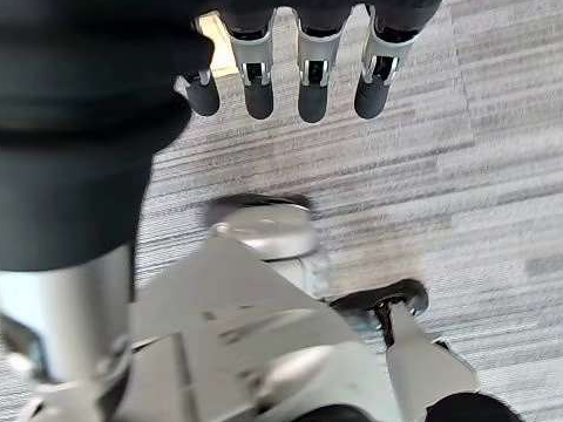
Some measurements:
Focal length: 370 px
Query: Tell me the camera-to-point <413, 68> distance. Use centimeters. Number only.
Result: 54.8
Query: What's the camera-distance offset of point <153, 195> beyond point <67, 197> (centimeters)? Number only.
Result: 54.5
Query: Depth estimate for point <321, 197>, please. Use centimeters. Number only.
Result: 58.2
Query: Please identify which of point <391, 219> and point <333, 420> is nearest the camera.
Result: point <333, 420>
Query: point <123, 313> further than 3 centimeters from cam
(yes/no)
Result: yes
